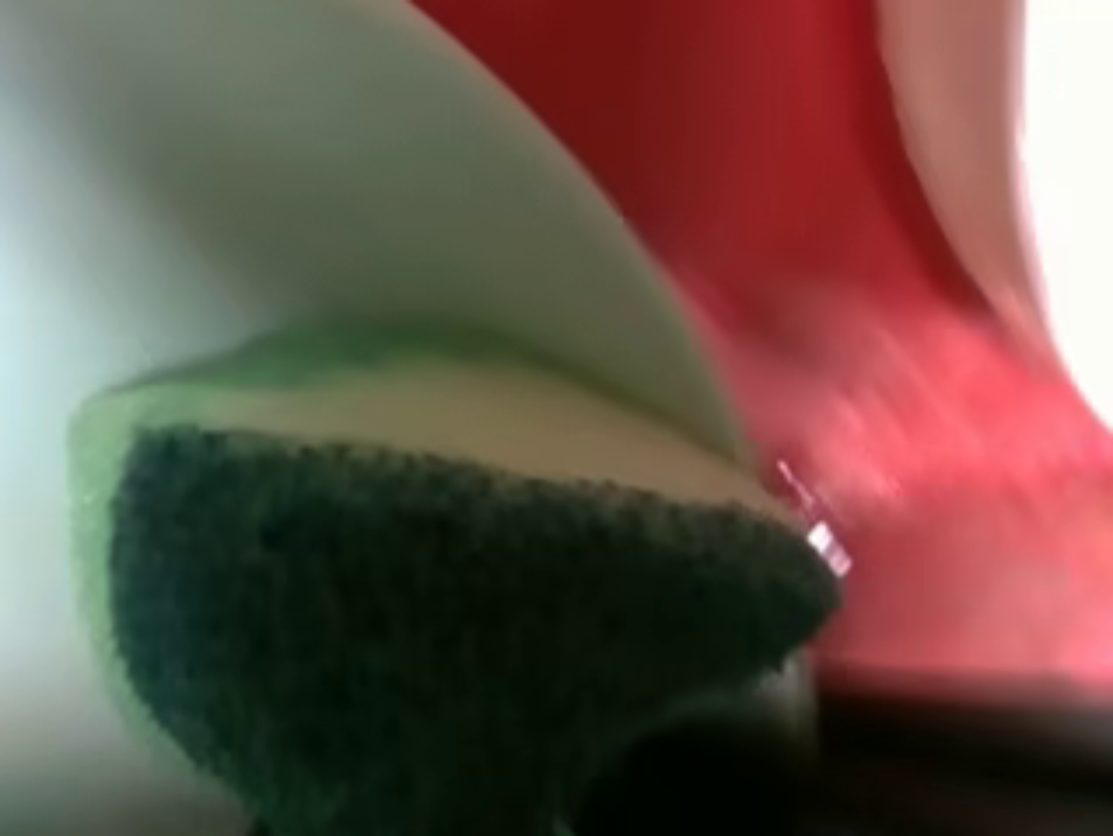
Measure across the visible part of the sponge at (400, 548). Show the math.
Real size ≈ 3.6 cm
Opposite edges: (232, 357), (597, 772)
Size in pixels = √((597 − 232)² + (772 − 357)²) = 553 px
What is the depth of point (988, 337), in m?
0.128
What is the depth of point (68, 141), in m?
0.069
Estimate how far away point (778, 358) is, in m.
0.111
